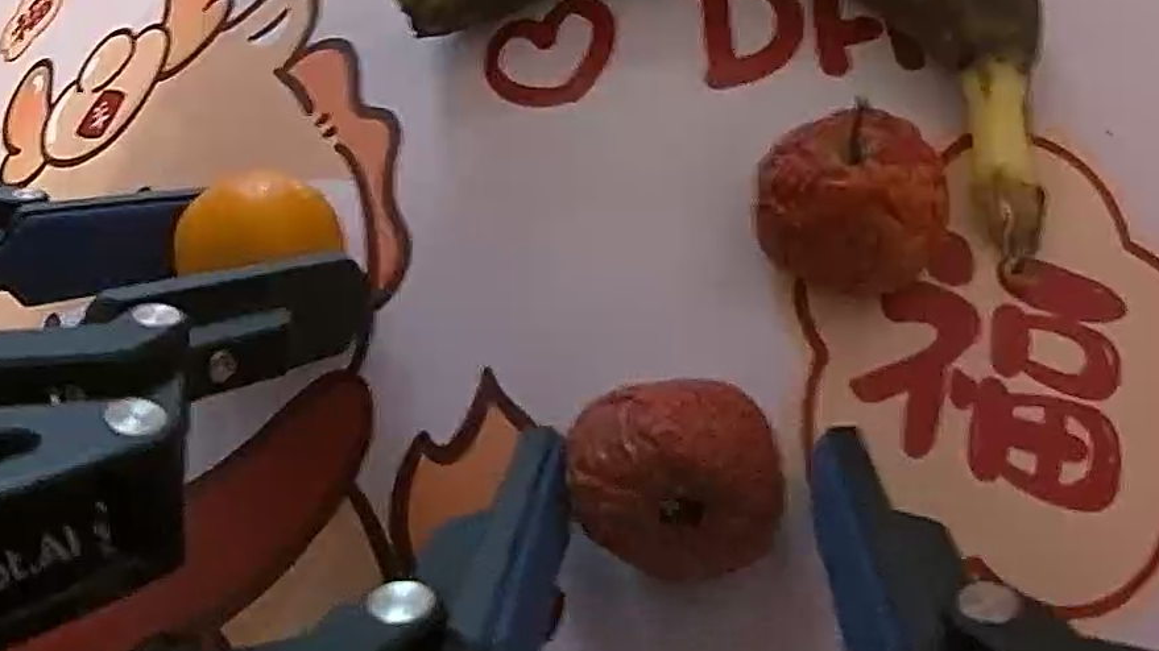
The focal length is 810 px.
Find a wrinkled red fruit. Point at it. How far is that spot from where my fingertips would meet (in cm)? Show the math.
Where the fingertips would meet: at (695, 460), depth: about 12.9 cm
Wrinkled red fruit: at (675, 471), depth: about 10.4 cm
Ahead = object depth - fingertip depth = 10.4 - 12.9 = -2.5 cm
Right of the fingertips: about -0.3 cm
Down from the fingertips: about -0.6 cm
Distance = sqrt(ahead^2 + right^2 + down^2) = sqrt((-2.5)^2 + (-0.3)^2 + (-0.6)^2) = 2.6 cm
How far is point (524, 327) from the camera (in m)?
0.143
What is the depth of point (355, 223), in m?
0.156
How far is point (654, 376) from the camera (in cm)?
13.7
